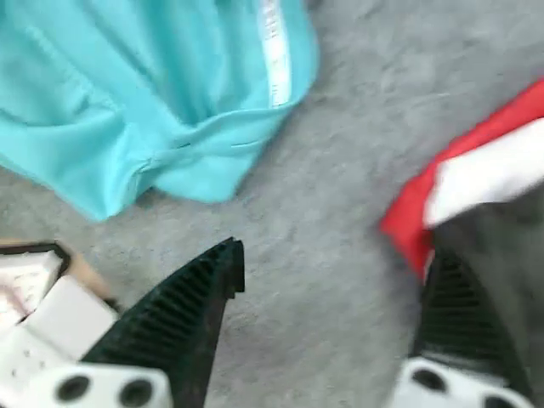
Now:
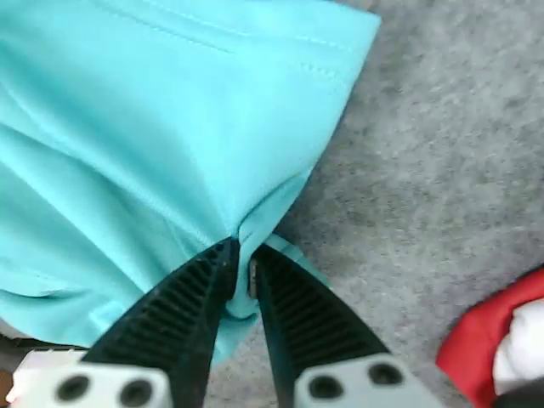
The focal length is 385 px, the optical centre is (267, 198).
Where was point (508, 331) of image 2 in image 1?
[432, 187]
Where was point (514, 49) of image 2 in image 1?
out of view
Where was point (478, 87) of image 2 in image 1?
out of view
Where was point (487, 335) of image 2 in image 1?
[416, 195]
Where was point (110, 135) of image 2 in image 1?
out of view
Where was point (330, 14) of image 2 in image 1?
out of view
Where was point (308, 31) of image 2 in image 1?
out of view
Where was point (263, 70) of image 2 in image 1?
out of view
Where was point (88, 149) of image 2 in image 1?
out of view
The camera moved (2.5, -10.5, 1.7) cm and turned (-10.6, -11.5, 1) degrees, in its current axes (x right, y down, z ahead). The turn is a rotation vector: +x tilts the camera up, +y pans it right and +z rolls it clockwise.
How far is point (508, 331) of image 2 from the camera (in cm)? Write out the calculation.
In image 1: (432, 187)
Lens distortion: small
With the camera's turn undone = (432, 187) rotated by (10.6, 11.5, -1) degrees = (539, 104)
Disparity in y = 104 - 331 = -227 px
Pixels from centre = 104 - 198 = -94 px
Depth = (focal length * move down - pixels from centre * move ahead) / disparity = (385 * (-10.5) - (-94) * 1.7) / (-227) = (-4042.5 - (-159.8)) / (-227) = -3882.7 / (-227) = 17.1 cm
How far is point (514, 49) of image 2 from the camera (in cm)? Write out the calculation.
In image 1: out of view, so can't triangulate
Depth by eye ≈ 12.3 cm
